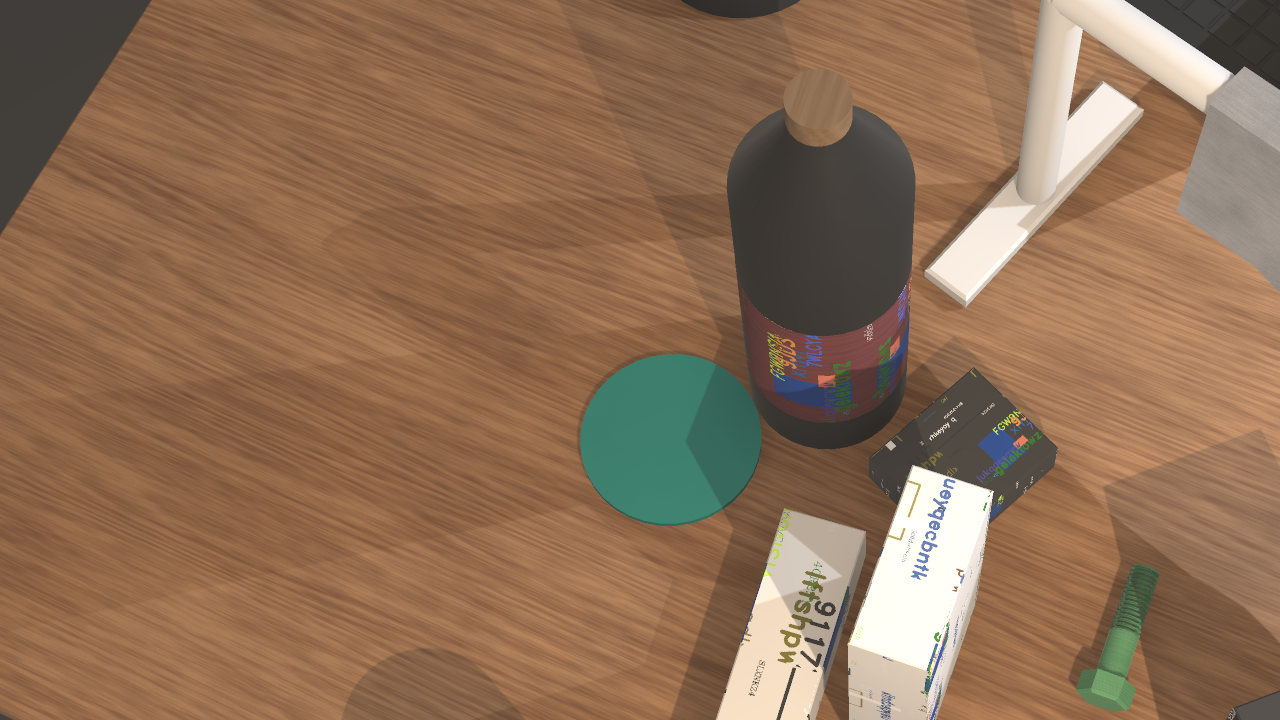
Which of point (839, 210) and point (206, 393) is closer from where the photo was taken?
point (839, 210)

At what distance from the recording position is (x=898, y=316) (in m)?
1.135

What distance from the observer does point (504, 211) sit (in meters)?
1.328

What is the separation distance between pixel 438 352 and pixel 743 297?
0.774ft

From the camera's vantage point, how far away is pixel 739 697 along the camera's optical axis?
3.799 ft

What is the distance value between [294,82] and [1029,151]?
1.474 ft

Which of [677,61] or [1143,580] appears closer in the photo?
[1143,580]

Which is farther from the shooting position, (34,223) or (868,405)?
(34,223)

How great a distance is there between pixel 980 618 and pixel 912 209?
263mm

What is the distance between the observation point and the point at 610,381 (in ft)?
4.181

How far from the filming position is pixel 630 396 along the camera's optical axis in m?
1.270

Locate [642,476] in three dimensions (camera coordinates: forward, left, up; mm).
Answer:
(1250, -1, -64)

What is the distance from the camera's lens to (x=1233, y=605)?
119.6 cm

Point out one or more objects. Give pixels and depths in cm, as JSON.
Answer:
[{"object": "box", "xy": [968, 445], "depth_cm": 121.2}, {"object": "coaster", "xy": [671, 440], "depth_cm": 125.7}]

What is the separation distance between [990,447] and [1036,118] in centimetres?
17.7

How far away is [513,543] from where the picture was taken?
1.246 m

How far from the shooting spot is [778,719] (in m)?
1.152

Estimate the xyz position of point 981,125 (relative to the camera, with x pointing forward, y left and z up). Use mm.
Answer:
(1322, -200, 137)
